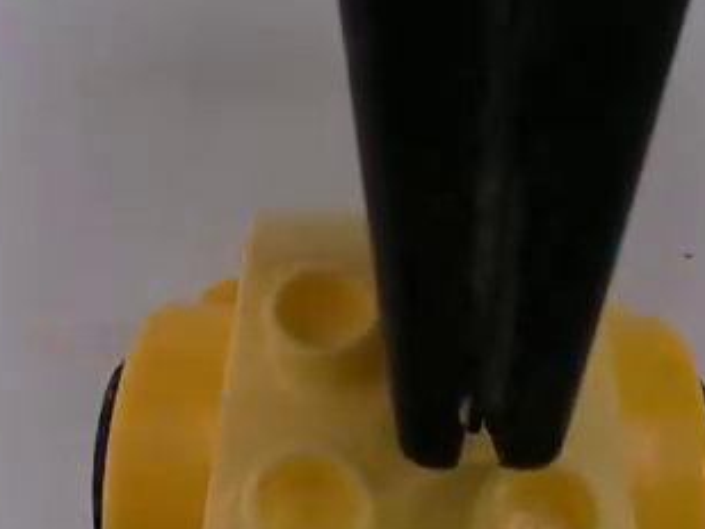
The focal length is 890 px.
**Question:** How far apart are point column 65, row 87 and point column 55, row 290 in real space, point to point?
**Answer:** Around 4.2 cm.

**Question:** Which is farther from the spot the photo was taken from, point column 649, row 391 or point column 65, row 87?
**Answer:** The farther one is point column 65, row 87.

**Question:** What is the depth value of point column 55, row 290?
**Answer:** The camera is 12.7 cm from point column 55, row 290.

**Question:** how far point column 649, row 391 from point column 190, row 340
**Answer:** 4.3 cm or so.

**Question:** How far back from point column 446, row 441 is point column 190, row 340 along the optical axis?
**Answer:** The gap is 2.3 cm.

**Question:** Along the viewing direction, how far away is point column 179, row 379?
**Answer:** 8.2 cm from the camera.

